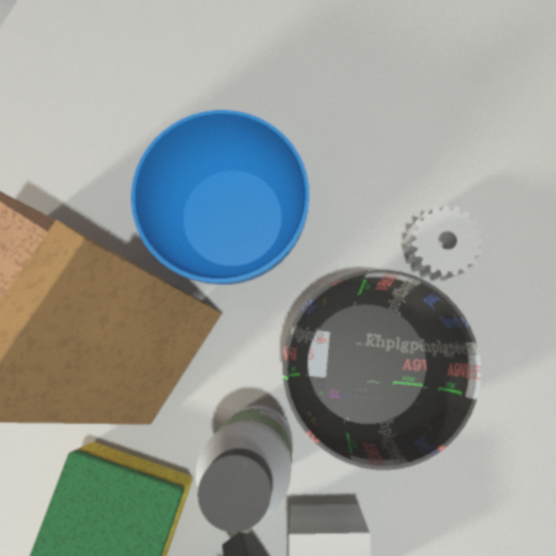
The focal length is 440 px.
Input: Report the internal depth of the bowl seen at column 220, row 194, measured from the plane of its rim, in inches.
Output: 1.7 in
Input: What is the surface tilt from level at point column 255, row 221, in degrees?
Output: 0°
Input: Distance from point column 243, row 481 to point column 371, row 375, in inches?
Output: 4.7 in
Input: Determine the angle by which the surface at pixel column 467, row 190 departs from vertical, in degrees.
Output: 90°
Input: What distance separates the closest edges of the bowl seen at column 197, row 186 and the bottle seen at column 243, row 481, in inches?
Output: 2.8 in
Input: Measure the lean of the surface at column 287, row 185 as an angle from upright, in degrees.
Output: 28°
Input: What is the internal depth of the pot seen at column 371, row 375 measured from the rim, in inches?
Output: 1.9 in
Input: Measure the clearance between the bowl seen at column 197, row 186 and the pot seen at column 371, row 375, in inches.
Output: 1.0 in
